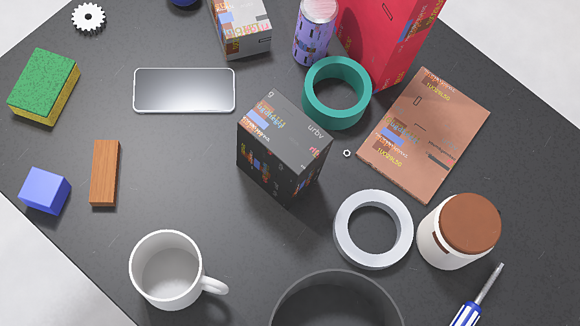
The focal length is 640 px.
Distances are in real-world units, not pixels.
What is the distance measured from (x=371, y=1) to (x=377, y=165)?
0.774ft

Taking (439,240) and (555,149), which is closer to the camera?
(439,240)

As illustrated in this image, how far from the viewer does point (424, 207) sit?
93.9 cm

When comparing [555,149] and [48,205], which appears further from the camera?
[555,149]

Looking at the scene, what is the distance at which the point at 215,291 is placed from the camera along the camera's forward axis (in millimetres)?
843

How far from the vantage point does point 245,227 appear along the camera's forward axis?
907mm

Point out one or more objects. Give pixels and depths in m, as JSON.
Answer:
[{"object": "block", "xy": [105, 173], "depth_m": 0.893}, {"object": "phone", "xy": [184, 90], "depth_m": 0.958}, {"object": "sponge", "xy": [43, 86], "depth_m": 0.909}, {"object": "gear", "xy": [93, 17], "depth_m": 0.976}]

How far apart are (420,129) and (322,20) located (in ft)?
0.755

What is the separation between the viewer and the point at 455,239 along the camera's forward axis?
2.659ft

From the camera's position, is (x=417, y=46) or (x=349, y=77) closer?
(x=417, y=46)

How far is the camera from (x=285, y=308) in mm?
871

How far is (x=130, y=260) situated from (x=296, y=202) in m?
0.258

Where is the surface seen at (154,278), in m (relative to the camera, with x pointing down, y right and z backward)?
(0.156, -0.183, -0.869)

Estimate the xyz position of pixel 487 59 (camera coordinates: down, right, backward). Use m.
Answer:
(-0.165, 0.316, -1.030)

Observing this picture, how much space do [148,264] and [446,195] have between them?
439mm

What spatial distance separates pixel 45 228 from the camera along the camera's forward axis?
0.883 meters

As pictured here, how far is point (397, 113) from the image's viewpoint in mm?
975

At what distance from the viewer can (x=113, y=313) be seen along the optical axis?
67.62 inches
